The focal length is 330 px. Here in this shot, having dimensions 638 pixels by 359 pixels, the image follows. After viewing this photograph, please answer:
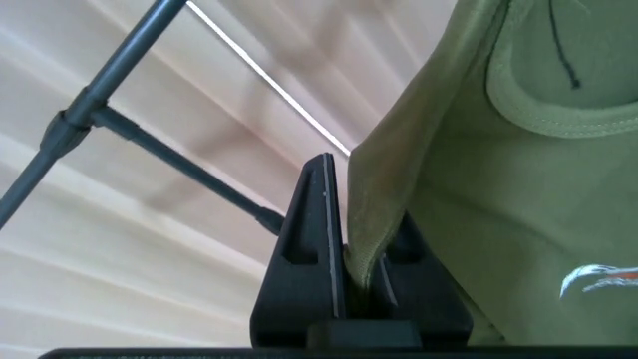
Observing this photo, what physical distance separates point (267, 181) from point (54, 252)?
44.9 centimetres

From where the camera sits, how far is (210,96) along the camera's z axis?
22.37 inches

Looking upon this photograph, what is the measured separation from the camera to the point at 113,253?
0.69 meters

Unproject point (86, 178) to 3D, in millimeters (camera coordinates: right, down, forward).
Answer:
(-419, 0, 591)

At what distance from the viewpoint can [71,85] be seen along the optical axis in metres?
0.51

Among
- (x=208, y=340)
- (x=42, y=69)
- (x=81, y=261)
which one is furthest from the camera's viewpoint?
(x=208, y=340)

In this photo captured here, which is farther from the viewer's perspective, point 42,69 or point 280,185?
point 280,185

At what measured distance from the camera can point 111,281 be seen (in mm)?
726

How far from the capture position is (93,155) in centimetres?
57.0

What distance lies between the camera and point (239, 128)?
0.61 meters

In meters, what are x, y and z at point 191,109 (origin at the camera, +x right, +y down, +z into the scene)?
(-0.217, -0.121, 0.573)

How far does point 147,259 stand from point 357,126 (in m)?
0.55

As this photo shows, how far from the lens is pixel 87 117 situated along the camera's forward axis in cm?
35.5

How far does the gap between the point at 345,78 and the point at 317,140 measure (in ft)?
0.44

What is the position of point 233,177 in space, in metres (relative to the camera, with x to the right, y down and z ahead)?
(-0.168, -0.002, 0.673)

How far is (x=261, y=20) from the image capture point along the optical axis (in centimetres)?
52.6

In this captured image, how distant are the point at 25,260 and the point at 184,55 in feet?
1.72

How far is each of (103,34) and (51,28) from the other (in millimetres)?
66

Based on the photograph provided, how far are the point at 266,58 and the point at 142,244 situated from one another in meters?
0.48

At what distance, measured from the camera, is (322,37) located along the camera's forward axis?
0.57 m

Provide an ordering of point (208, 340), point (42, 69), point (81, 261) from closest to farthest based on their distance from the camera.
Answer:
point (42, 69) → point (81, 261) → point (208, 340)

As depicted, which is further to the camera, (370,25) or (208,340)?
(208,340)

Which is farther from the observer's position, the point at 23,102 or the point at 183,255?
the point at 183,255
